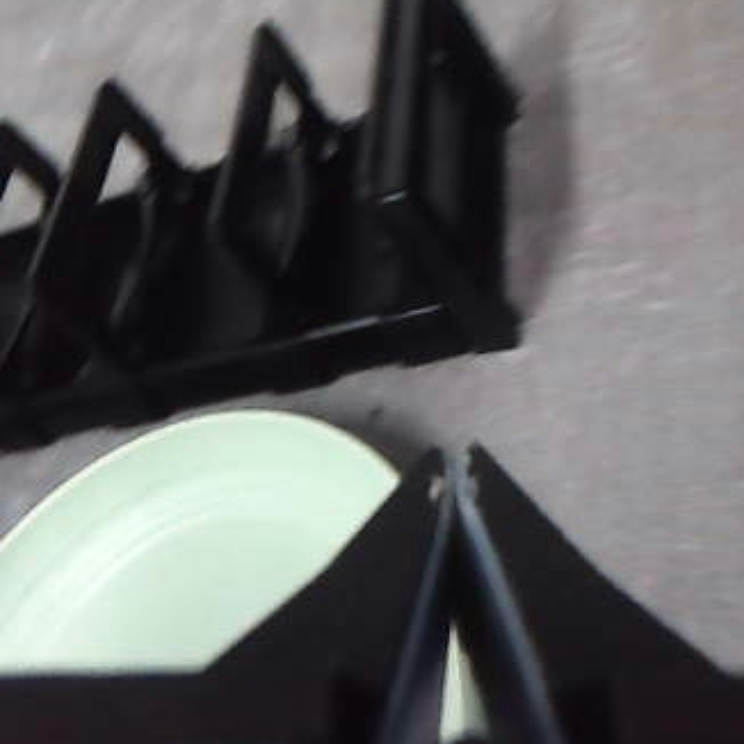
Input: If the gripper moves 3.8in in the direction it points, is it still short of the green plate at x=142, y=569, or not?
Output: Yes.
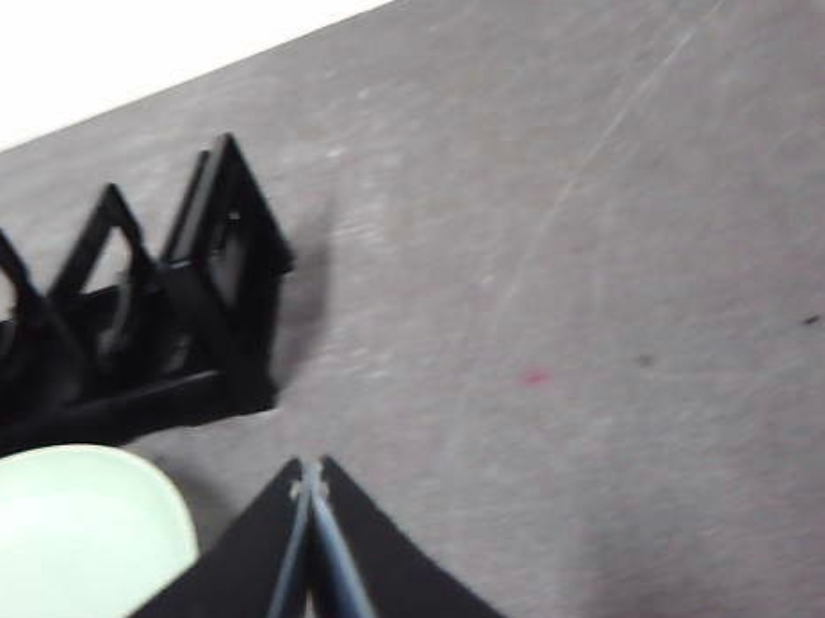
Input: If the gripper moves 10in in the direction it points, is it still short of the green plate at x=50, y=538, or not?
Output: No.
